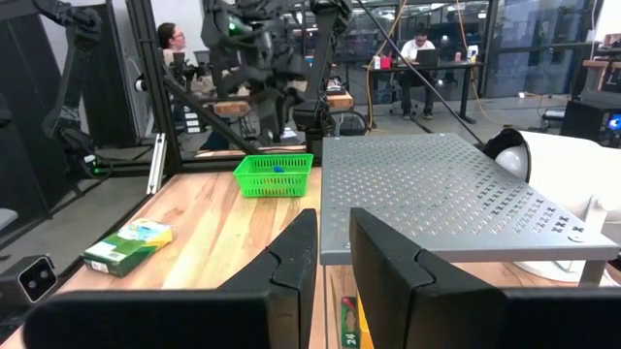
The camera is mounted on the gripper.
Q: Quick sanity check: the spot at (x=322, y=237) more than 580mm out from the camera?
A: No.
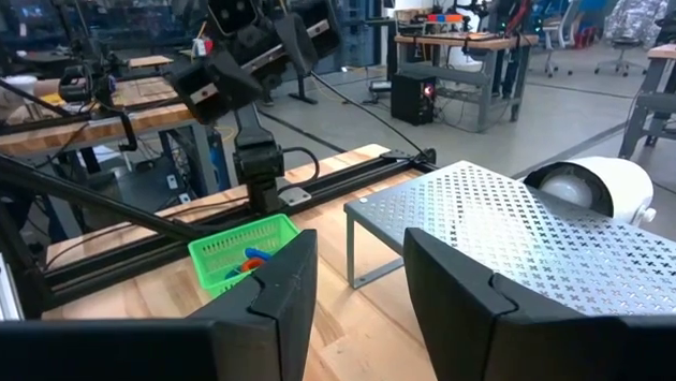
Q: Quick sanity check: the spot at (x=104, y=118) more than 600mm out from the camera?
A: Yes.
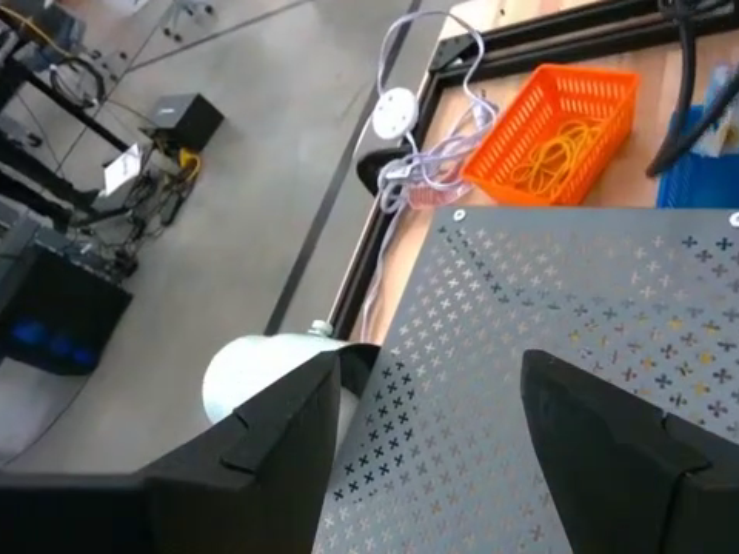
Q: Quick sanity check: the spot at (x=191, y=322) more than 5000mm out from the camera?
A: No.
